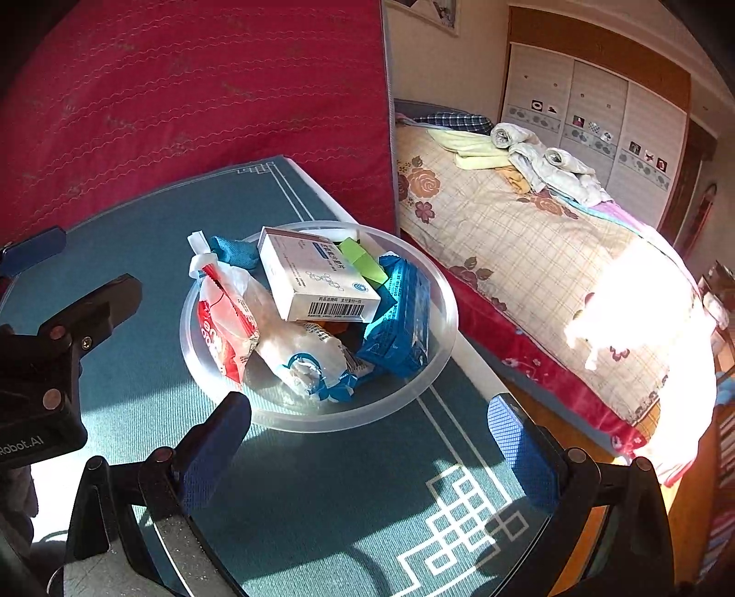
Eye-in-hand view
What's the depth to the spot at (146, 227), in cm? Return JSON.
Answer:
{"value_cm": 35.7}
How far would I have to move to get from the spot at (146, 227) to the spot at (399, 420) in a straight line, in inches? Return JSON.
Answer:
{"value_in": 19.0}
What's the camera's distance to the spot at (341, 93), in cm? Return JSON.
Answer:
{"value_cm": 63.0}
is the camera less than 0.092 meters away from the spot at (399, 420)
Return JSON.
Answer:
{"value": false}
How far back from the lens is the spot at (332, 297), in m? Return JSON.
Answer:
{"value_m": 0.169}
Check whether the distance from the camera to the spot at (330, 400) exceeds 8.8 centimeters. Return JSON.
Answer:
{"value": true}
